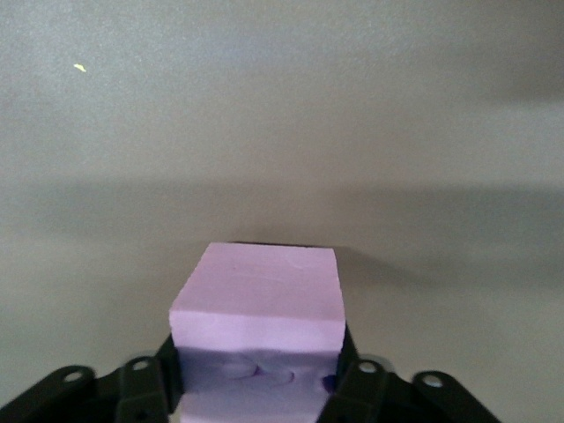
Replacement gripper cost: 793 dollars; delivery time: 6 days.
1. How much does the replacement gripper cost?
The replacement gripper costs 793 dollars.
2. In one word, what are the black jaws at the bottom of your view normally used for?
Gripping
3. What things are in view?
I can see a pinkish-purple block, the black jaws of my gripper, a small yellow speck and a plain greyish surface.
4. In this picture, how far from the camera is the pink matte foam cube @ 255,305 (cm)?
12.4
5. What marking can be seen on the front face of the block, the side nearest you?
There are small curved dents or creases on its front face.
